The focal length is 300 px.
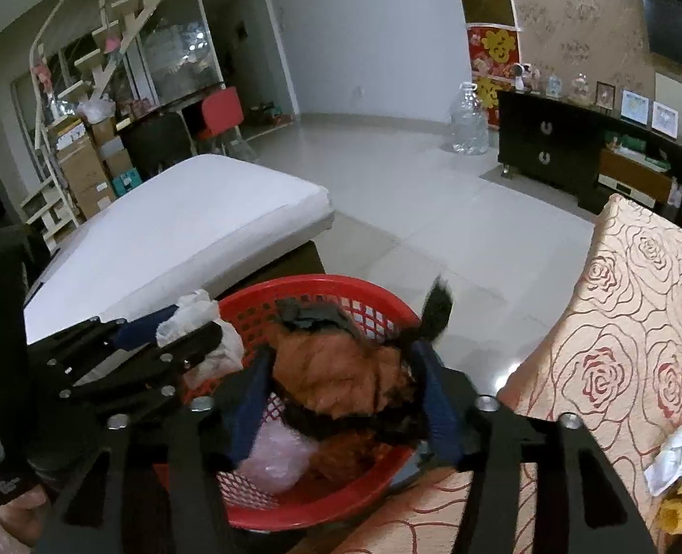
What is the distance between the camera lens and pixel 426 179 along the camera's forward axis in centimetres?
139.1

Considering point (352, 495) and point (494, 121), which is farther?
point (494, 121)

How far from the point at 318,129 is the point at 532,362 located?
2876 millimetres

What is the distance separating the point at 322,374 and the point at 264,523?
85mm

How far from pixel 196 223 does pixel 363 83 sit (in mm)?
2405

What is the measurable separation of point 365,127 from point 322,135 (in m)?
0.380

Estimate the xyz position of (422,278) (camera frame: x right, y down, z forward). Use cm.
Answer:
(24.8, 0.6, 89.0)

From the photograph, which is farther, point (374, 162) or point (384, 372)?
point (374, 162)

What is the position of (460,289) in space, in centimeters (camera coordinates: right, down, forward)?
(34.5, 3.6, 82.3)

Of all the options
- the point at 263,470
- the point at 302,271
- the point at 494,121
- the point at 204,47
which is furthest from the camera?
the point at 204,47

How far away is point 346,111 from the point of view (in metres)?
2.635

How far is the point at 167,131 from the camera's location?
175.4 cm

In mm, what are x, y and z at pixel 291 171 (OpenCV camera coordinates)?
(-326, -697, 1886)

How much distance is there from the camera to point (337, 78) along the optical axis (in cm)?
242.1

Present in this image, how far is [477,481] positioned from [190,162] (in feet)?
3.454

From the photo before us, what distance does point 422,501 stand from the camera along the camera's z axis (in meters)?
0.154

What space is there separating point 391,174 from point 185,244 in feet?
4.237

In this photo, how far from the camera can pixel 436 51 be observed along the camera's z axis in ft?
4.953

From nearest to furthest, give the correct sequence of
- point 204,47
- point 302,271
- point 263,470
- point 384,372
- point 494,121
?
point 384,372 → point 263,470 → point 302,271 → point 494,121 → point 204,47

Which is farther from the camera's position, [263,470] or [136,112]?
[136,112]

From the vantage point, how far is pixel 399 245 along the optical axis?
1035mm

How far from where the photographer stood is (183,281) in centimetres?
40.5

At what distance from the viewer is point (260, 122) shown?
3660 millimetres
